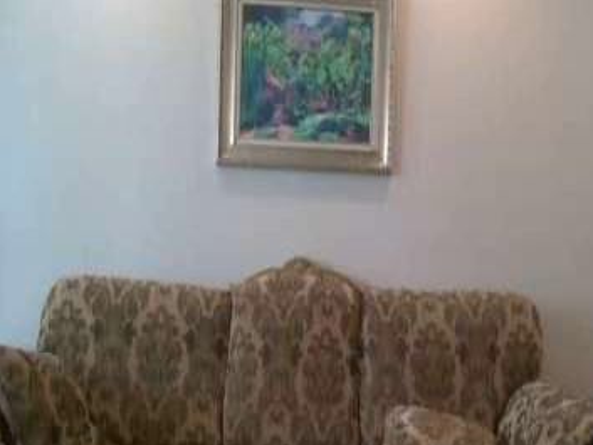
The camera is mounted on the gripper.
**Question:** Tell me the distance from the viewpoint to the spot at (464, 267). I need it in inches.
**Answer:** Approximately 95.7in

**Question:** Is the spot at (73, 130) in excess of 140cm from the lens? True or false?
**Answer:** True

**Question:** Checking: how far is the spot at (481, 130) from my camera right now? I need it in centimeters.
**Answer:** Approximately 248.2cm

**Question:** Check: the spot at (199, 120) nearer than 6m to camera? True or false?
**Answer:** True

